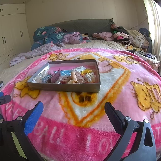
[request] I want to know how far the pink cartoon blanket at <111, 86> is from the camera. Answer in a sentence.
[reply] That's 27.6cm.
[request] How far is point <91, 128> from where the picture was taken? Answer in a sentence.
[reply] The camera is 16.7cm from point <91, 128>.
[request] the depth at the shallow grey cardboard box at <64, 87>? Tell me briefly.
[reply] 25.9cm, roughly.
[request] Let me check the distance from the shallow grey cardboard box at <64, 87> to the beige clip at <74, 77>. Tell me briefly.
[reply] Just about 5.2cm.
